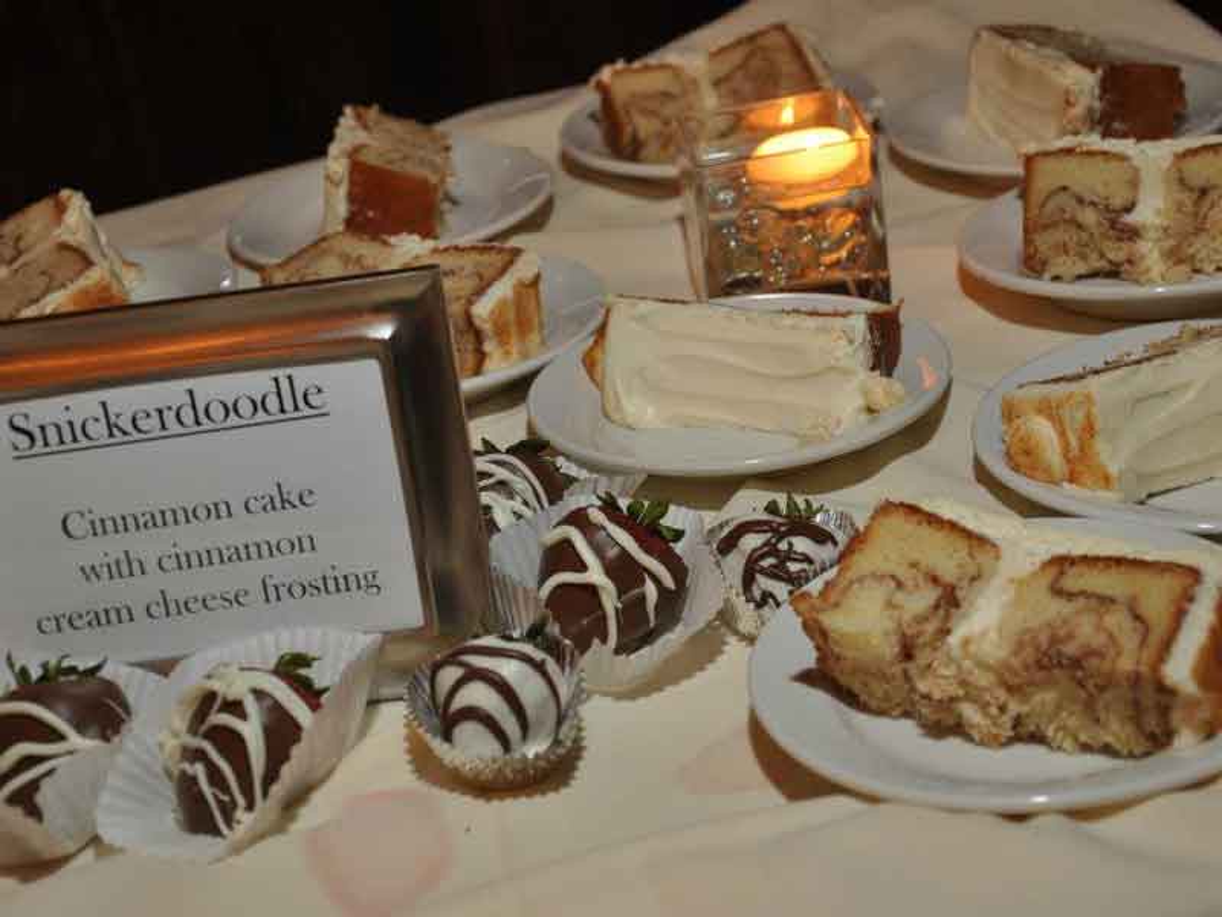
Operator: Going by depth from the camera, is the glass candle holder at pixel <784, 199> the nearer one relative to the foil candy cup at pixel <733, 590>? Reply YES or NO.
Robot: NO.
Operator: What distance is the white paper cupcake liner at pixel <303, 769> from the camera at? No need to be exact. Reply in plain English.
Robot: The depth of the white paper cupcake liner at pixel <303, 769> is 68 centimeters.
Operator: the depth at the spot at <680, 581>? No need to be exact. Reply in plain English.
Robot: Looking through the camera, the spot at <680, 581> is about 73 centimeters away.
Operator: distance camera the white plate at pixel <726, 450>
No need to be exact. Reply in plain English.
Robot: From the viewpoint of this photo, the white plate at pixel <726, 450> is 84 centimeters away.
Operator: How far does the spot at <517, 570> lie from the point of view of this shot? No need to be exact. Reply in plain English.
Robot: The spot at <517, 570> is at a depth of 75 centimeters.
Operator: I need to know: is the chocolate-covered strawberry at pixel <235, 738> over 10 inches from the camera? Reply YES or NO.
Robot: YES.
